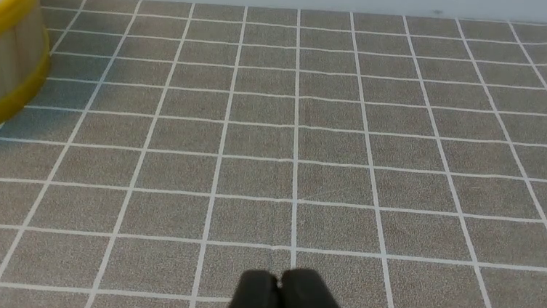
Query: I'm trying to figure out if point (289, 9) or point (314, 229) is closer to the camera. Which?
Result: point (314, 229)
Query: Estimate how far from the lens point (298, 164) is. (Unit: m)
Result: 0.405
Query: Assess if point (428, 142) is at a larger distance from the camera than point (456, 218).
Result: Yes
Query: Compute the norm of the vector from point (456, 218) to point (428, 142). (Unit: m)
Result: 0.075
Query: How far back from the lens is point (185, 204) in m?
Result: 0.367
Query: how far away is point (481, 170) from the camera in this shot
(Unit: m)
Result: 0.417
